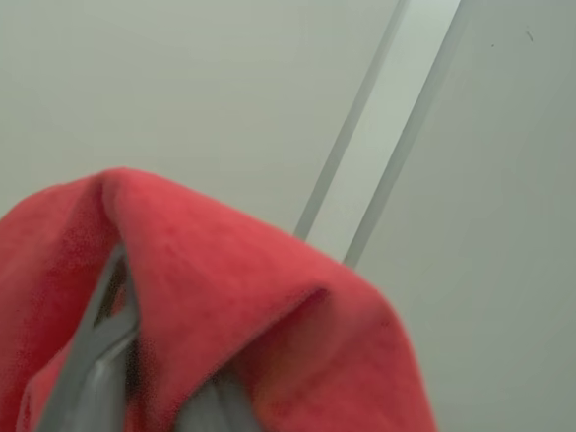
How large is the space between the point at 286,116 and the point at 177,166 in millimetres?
290

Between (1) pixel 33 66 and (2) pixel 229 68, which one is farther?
(2) pixel 229 68

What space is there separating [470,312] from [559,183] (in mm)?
244

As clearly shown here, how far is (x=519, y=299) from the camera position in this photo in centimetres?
87.3

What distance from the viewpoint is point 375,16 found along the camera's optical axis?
110.0 cm

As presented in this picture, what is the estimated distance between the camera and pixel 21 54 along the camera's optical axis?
51.1 centimetres

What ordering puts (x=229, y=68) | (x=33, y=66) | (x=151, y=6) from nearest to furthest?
(x=33, y=66), (x=151, y=6), (x=229, y=68)

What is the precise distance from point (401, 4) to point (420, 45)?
0.314 ft

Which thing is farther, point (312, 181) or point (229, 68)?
point (312, 181)

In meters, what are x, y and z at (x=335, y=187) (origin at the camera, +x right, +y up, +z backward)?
(0.095, 0.062, -1.115)

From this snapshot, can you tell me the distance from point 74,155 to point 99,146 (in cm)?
4.3

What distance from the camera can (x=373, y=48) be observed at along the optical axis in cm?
114.9

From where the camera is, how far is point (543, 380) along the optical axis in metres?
0.835

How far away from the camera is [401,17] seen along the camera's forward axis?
105.2 cm

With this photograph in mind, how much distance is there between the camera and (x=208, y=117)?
0.811 meters

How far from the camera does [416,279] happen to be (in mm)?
963

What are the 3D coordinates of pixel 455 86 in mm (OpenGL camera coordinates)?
(289, 233, -975)

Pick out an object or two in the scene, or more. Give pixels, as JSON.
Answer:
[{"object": "red garment", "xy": [255, 293]}]
